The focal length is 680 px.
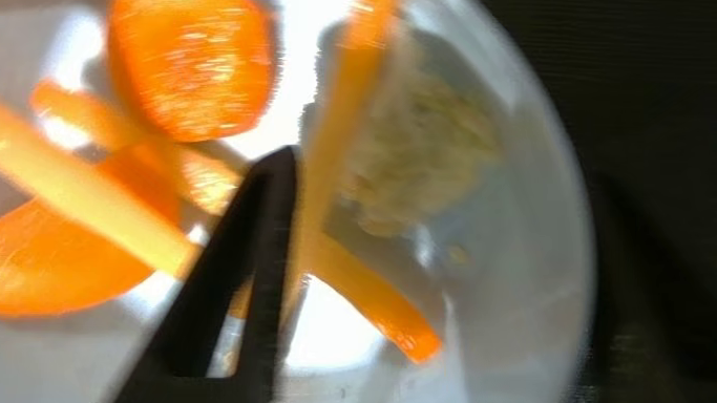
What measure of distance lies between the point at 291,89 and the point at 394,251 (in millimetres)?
34

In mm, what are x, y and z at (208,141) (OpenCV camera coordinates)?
(-27, -11, 121)

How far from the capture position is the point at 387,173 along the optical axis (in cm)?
11.5

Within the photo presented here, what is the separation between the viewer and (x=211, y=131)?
11.8 centimetres

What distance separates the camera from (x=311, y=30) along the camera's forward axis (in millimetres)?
117

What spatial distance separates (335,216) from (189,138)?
0.094 ft

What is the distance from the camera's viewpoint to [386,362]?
0.419 feet

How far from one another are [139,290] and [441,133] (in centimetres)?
7.1

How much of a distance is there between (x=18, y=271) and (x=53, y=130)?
2.5 cm

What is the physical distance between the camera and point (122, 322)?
0.446 ft

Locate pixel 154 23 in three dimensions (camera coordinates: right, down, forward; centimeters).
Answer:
(-3.2, -2.8, 10.8)

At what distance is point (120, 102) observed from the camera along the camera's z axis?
4.65 inches

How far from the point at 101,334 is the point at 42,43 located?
5.5 cm

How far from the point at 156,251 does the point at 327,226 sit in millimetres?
29

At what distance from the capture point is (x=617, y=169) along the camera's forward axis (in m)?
0.129

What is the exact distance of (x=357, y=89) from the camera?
11.1 cm

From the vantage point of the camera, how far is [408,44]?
114 millimetres

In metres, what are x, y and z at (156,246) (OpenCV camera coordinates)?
(-0.034, 0.008, 0.116)
